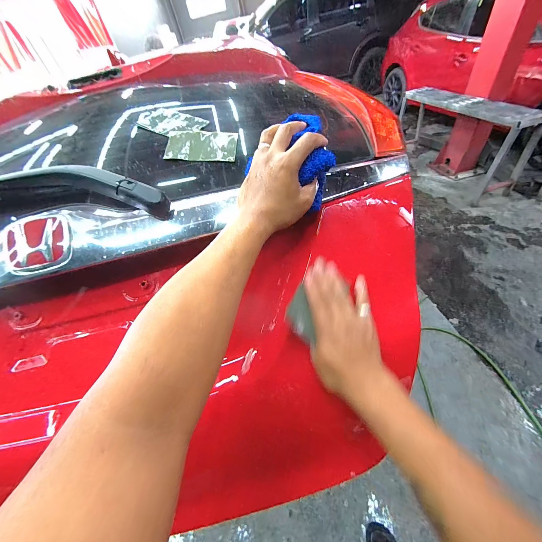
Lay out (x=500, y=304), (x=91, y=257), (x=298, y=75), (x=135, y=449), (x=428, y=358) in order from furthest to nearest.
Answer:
(x=500, y=304) → (x=428, y=358) → (x=298, y=75) → (x=91, y=257) → (x=135, y=449)

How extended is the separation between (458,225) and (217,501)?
2.640 metres

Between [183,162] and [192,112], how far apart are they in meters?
0.140

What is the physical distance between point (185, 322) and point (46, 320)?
365mm

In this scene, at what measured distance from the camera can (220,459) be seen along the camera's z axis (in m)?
0.371

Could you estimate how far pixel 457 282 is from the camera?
69.69 inches

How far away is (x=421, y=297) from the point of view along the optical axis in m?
1.700

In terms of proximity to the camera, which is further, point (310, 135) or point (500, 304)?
point (500, 304)

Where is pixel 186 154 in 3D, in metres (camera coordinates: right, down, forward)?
(-0.140, -0.193, 0.403)

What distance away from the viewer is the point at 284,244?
1.332ft

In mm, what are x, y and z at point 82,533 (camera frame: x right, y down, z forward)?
(-96, 134, 124)

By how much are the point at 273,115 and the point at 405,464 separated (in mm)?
564

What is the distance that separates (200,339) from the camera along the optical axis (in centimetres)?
21.0

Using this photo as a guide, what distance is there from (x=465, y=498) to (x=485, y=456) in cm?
132.6

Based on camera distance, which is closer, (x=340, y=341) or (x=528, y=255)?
(x=340, y=341)

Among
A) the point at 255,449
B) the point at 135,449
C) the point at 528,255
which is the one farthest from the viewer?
the point at 528,255

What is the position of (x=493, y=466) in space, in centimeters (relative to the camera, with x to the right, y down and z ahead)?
(100.6, 88.3, 110.1)

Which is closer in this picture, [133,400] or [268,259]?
[133,400]

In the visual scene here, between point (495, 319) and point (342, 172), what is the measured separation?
1.751 metres

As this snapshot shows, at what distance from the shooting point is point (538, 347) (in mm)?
1365

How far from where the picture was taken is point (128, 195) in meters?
0.335

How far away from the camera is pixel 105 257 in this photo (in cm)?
34.0

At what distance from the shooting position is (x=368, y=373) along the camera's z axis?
1.025ft
